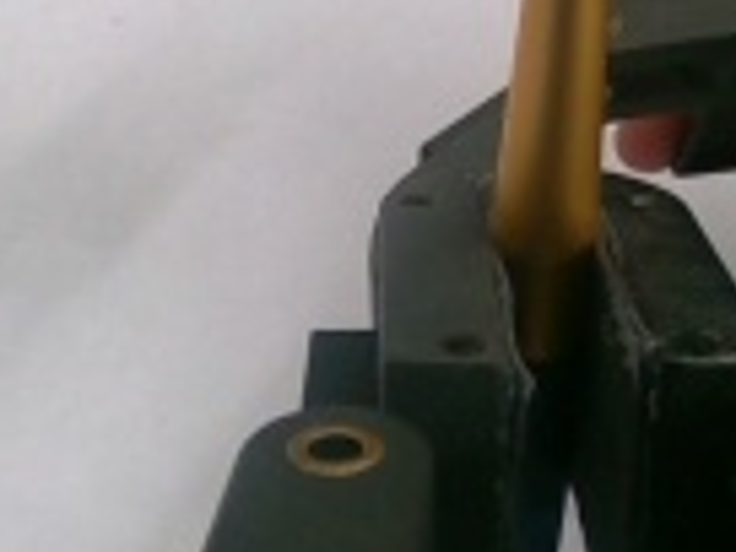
Range to the spot at [35, 24]? Measure in cm. Round it.
25
Can you tell how far the spot at [235, 105] is from the camera? Measure in cm. Round it.
26
What's the z-distance of the spot at [56, 397] from the camera? Measure in cm. Round it.
21
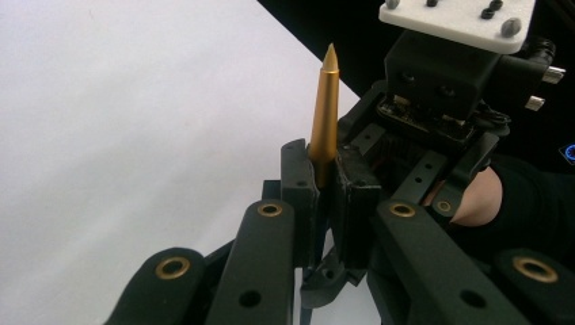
Range to the spot at [159, 98]? Measure in cm. Round it.
25
Can you tell how far the spot at [71, 113] is from the camera? Measure in cm. Round it.
19
What's the z-distance of the spot at [86, 84] from the camera? Measure in cm. Round it.
21
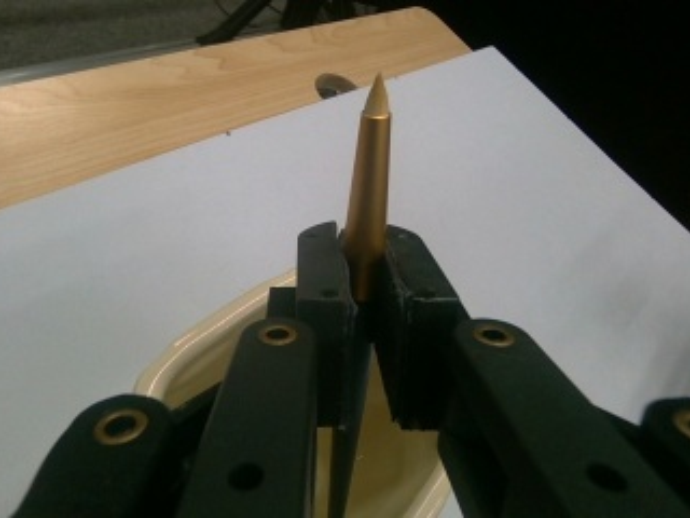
Range to the spot at [283, 376]? Measure in cm. Round it.
6
Can you tell how far the spot at [611, 238] is from the camera? Measure in cm. Round it.
46
What's the z-distance of the spot at [335, 108] from the camera? Measure in cm. Round it.
39
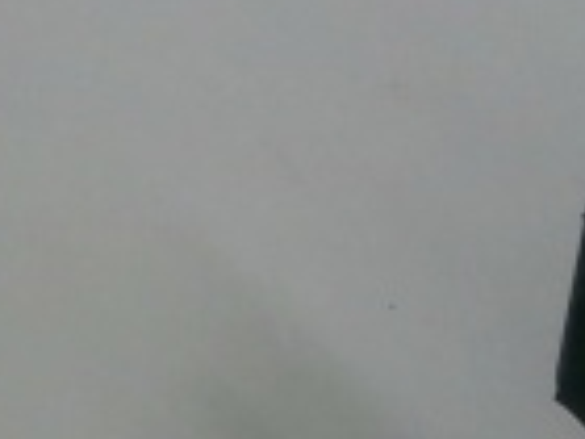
Range to the spot at [18, 148]? Measure in cm. Round it.
22
Can you tell how far the spot at [378, 177] is from the camera? Measure in cm. Round it.
21
What's the z-distance of the spot at [64, 244] from the camera? Measure in cm. Round it.
20
